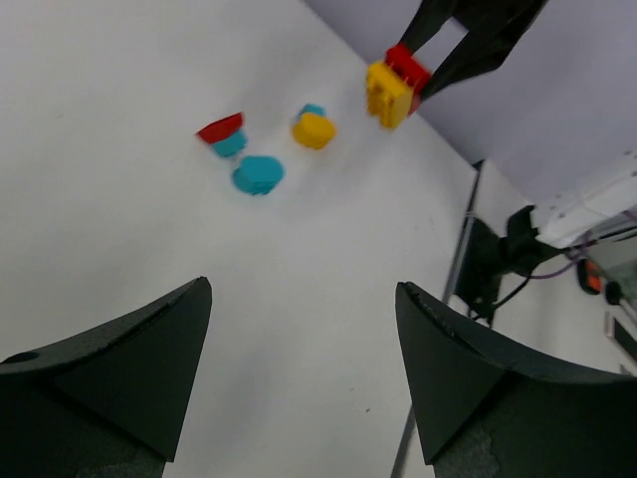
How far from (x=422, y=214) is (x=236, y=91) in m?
0.371

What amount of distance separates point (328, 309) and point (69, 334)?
288mm

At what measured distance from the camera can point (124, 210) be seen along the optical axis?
418 mm

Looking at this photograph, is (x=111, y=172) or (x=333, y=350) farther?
(x=333, y=350)

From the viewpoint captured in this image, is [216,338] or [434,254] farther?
[434,254]

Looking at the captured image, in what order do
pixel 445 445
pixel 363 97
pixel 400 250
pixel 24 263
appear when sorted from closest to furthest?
pixel 445 445, pixel 24 263, pixel 400 250, pixel 363 97

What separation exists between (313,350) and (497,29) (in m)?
0.371

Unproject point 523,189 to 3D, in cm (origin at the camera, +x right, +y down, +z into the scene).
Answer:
(47.2, -11.9, 88.6)

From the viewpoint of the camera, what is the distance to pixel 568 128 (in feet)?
2.480

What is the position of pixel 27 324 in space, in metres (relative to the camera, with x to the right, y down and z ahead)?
(-0.253, 0.072, 0.336)

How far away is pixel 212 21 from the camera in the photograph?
599 millimetres

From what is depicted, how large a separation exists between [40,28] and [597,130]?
0.908 m

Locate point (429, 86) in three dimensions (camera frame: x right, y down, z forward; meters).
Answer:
(0.088, -0.121, 0.302)

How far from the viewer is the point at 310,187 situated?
57.3 centimetres

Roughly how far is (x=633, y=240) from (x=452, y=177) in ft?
1.723

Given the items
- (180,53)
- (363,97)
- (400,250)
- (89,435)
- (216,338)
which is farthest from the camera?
(363,97)

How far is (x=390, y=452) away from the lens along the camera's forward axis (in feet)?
1.560

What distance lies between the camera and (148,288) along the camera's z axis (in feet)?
1.316

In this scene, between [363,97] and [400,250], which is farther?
[363,97]

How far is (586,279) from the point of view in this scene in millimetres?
892

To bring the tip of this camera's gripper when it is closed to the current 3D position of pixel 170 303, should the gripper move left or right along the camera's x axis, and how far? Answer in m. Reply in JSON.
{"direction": "left", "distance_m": 0.037}

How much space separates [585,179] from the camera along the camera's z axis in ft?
1.730

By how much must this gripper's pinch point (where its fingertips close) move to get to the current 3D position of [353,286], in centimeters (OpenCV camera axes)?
(5.7, 4.5, 39.6)

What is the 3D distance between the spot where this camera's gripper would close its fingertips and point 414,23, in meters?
0.252

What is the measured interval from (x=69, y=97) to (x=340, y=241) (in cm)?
37.6

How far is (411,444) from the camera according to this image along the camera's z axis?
0.491 m

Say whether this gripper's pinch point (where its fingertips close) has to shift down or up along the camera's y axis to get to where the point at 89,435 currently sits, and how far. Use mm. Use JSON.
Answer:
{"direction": "down", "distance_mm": 19}
